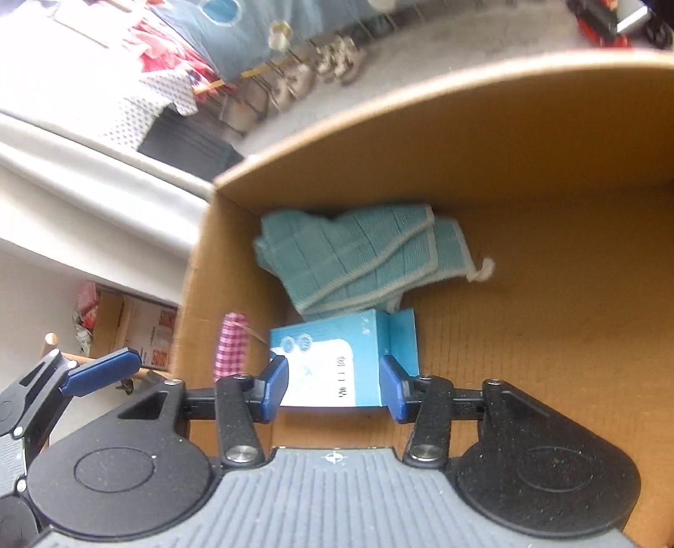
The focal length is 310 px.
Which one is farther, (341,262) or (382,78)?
(382,78)

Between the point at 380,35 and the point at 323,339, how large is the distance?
158.1 centimetres

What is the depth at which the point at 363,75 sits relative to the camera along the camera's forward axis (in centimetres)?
114.5

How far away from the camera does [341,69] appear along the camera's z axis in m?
1.152

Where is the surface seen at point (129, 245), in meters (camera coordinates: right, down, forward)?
(-0.714, -0.148, 0.923)

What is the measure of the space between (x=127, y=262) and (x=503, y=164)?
113.5 cm

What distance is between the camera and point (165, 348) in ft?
4.095

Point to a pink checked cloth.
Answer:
[231,346]

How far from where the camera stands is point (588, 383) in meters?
0.143

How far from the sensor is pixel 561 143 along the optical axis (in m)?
0.134

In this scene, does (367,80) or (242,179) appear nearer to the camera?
(242,179)

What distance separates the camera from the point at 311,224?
0.829 ft

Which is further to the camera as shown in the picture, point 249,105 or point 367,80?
point 249,105

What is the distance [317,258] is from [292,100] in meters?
1.512

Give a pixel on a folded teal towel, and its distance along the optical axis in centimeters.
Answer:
[358, 261], 24.3 centimeters

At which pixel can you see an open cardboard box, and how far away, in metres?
[421,127], 0.157 metres

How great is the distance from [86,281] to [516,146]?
151.2 cm

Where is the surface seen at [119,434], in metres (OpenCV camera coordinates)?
(-0.050, 0.034, 0.054)

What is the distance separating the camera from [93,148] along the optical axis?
2.418 ft

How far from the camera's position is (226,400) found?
0.266ft
